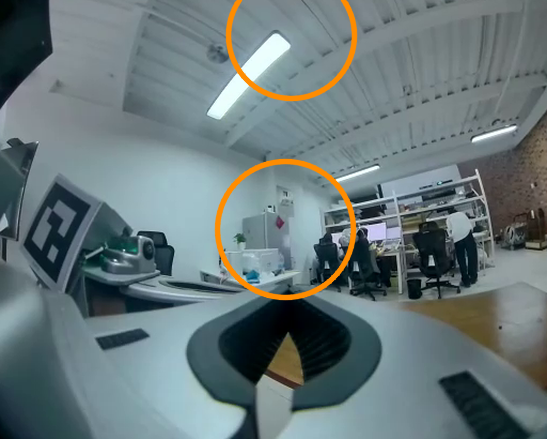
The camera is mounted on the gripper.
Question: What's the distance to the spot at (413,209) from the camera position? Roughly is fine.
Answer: The spot at (413,209) sits about 2.8 m away.

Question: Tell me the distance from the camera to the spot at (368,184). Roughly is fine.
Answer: Looks like 3.8 m.

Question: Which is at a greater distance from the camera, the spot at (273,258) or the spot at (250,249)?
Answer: The spot at (250,249), by depth.

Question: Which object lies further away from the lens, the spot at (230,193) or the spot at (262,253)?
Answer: Looks like the spot at (230,193).

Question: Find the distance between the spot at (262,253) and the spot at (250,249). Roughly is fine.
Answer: Close to 0.8 m.

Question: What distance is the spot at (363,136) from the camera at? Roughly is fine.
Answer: It's about 2.3 m away.

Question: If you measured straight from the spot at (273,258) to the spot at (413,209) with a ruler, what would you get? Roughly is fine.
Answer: Around 3.3 m, point to point.

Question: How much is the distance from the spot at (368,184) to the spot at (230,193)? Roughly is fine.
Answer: It comes to 3.6 m.

